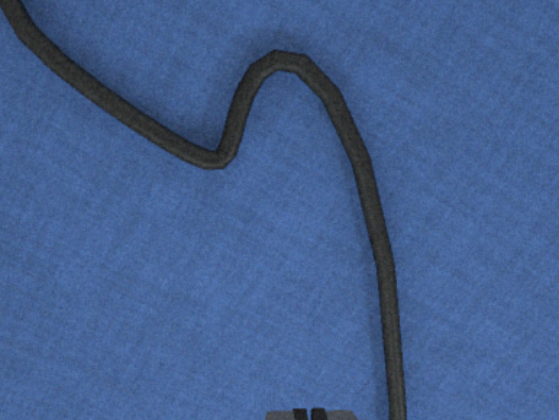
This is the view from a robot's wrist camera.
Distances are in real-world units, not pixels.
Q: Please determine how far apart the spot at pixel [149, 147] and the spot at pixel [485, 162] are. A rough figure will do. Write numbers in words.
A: Ten centimetres.
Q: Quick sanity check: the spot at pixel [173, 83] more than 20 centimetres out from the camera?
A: Nope.
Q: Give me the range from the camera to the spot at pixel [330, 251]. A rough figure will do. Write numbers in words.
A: Fifteen centimetres.
